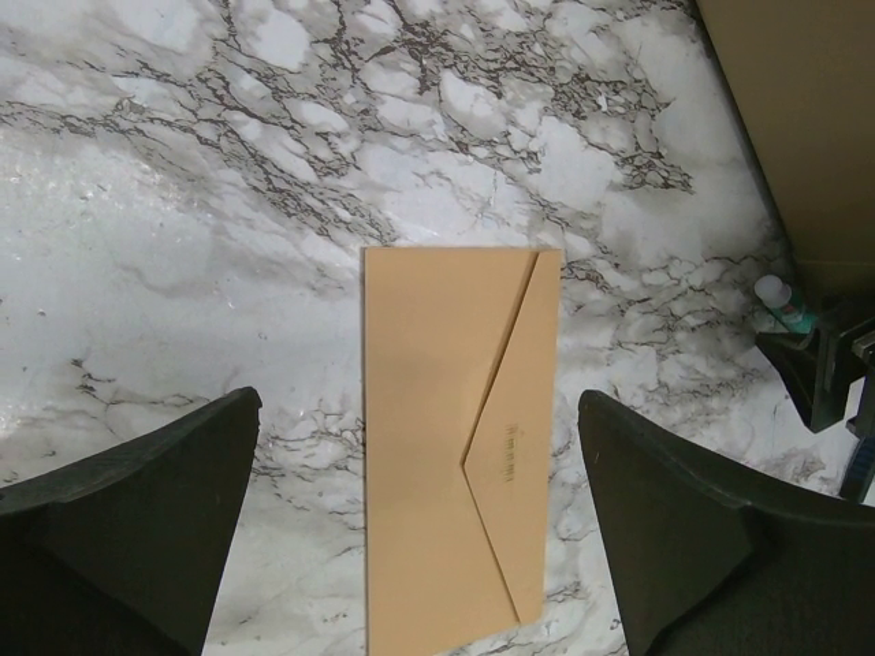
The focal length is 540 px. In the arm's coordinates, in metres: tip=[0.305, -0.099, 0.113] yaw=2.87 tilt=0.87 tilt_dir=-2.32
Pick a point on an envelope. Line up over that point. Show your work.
Envelope: pixel (460, 320)
Where the gripper would land: (316, 351)
Error right in the picture ~ 0.072 m
Error up in the picture ~ 0.011 m
Picture right, in the arm's axes = (cos(yaw), sin(yaw)) = (cos(2.87), sin(2.87)) = (-0.963, 0.268)
Picture up, in the arm's axes = (-sin(yaw), cos(yaw)) = (-0.268, -0.963)
Move = error right * picture right + error up * picture up = 0.072 * (-0.963, 0.268) + 0.011 * (-0.268, -0.963) = (-0.072, 0.009) m
New position = tip + move = (0.305, -0.099) + (-0.072, 0.009) = (0.233, -0.090) m
Distance to move = sqrt((-0.072)**2 + 0.009**2) = 0.073 m
Lined up to begin with (within 0.02 m)? 0.073 >= 0.02, so no
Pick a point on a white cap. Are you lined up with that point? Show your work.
White cap: pixel (770, 287)
Where the gripper would land: (316, 351)
Error right in the picture ~ 0.319 m
Error up in the picture ~ 0.022 m
Picture right, in the arm's axes = (cos(yaw), sin(yaw)) = (cos(2.87), sin(2.87)) = (-0.963, 0.268)
Picture up, in the arm's axes = (-sin(yaw), cos(yaw)) = (-0.268, -0.963)
Move = error right * picture right + error up * picture up = 0.319 * (-0.963, 0.268) + 0.022 * (-0.268, -0.963) = (-0.313, 0.064) m
New position = tip + move = (0.305, -0.099) + (-0.313, 0.064) = (-0.008, -0.035) m
Distance to move = sqrt((-0.313)**2 + 0.064**2) = 0.319 m
Lined up (within 0.02 m)? 0.319 >= 0.02, so no
